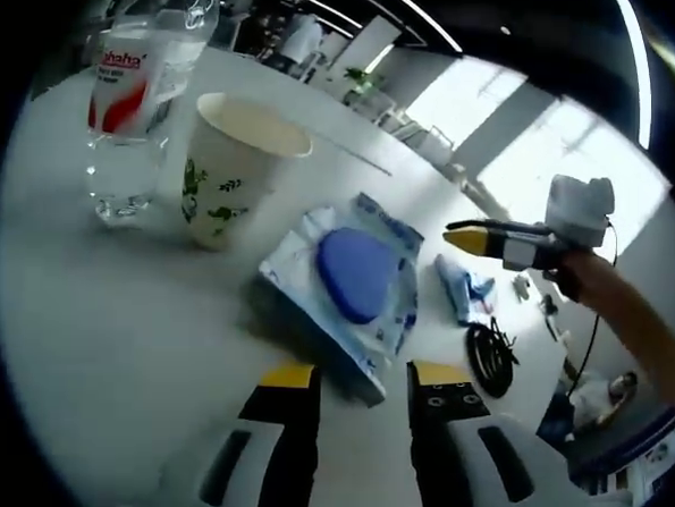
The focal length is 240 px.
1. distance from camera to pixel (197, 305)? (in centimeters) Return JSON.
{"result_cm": 11.5}
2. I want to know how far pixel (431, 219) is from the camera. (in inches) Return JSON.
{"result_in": 18.4}
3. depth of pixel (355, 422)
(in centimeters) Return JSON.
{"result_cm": 11.9}
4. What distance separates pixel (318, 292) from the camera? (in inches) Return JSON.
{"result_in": 6.3}
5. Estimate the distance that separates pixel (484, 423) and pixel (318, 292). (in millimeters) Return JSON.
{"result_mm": 127}
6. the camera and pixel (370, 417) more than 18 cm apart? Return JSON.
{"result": false}
